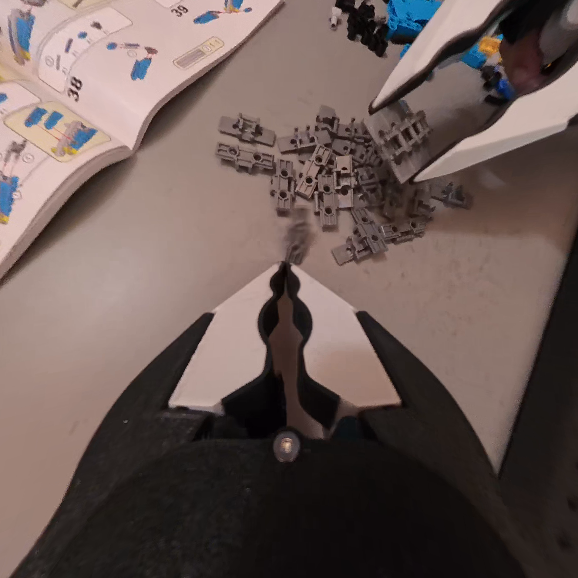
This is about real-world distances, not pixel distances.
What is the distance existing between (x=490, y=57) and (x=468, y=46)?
0.593ft

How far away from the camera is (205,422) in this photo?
6.0 centimetres

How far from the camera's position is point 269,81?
0.185m

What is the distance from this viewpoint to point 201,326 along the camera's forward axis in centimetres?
8.9

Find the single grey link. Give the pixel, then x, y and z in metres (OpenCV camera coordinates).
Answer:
(298,235), at (0.006, -0.037, 0.168)

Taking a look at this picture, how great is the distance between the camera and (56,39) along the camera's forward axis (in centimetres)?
14.4

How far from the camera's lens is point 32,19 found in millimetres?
143

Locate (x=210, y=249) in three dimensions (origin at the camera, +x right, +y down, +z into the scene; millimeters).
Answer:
(-50, -25, 155)

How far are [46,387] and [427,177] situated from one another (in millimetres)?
234

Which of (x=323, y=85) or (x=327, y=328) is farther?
(x=323, y=85)

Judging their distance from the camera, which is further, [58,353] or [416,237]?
[416,237]

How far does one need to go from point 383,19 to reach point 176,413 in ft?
1.072

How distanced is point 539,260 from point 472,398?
0.132 m

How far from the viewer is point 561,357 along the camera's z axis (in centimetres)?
17.3

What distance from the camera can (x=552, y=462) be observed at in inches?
5.92

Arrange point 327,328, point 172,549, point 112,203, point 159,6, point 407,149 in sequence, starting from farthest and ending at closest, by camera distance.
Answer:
point 159,6 > point 112,203 > point 407,149 > point 327,328 > point 172,549

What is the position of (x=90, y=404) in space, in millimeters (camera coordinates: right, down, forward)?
(-105, 60, 129)

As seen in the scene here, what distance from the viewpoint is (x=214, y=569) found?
0.037m
